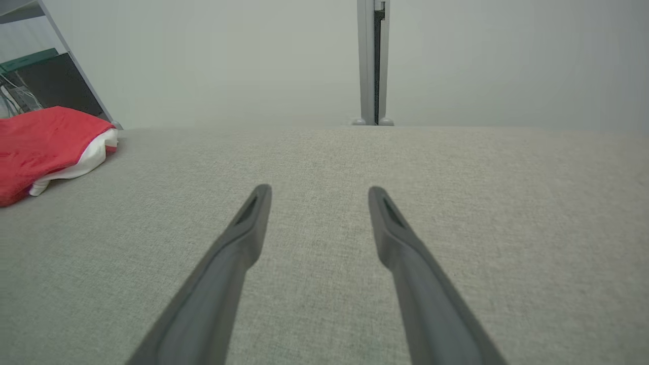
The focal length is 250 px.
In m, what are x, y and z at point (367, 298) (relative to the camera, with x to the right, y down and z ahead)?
(0.029, 0.077, 0.161)

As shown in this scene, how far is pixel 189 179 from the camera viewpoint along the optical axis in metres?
0.30

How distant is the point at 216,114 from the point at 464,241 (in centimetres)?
79.1

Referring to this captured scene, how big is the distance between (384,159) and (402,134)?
0.267 ft

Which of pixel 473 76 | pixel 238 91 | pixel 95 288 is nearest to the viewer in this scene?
pixel 95 288

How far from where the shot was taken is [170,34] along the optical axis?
66.8 centimetres

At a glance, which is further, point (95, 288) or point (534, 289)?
point (95, 288)

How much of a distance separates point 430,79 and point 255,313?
58.8 centimetres

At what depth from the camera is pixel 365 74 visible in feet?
1.96

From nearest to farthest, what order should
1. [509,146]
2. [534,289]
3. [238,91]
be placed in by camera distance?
1. [534,289]
2. [509,146]
3. [238,91]

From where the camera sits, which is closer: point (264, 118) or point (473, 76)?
point (473, 76)

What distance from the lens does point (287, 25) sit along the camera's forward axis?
573 millimetres

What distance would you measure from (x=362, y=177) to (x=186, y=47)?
2.284ft

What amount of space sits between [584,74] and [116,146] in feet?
2.91

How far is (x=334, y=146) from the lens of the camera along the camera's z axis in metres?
0.32

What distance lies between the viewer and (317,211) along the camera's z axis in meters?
0.23

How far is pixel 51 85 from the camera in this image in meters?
1.50

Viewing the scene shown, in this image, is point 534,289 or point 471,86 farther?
point 471,86

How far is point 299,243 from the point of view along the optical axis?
0.657ft

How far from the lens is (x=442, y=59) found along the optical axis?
1.745ft

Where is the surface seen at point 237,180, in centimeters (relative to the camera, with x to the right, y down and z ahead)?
(-9.7, 0.1, 28.3)

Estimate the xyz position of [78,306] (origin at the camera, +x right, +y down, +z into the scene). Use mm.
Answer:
(-190, 100, 182)

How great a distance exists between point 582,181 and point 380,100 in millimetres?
463
